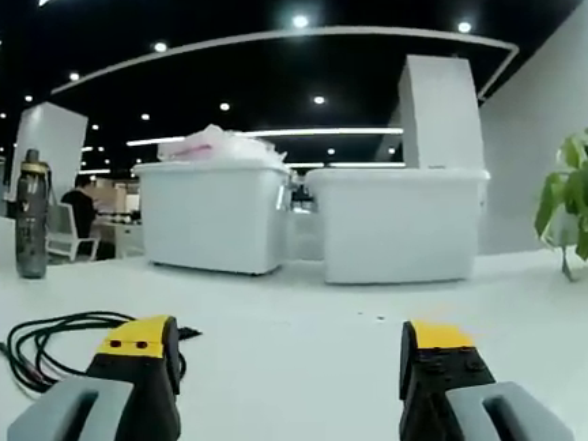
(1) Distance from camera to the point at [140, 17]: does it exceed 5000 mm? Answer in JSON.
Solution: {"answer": false}
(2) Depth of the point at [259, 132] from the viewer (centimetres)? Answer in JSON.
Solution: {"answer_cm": 511.9}
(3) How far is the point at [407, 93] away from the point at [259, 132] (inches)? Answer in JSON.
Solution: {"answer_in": 121.1}
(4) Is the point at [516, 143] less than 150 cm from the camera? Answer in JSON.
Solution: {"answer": false}
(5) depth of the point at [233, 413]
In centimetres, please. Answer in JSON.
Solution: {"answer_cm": 16.9}
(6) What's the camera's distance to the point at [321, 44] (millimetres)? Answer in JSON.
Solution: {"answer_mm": 2878}
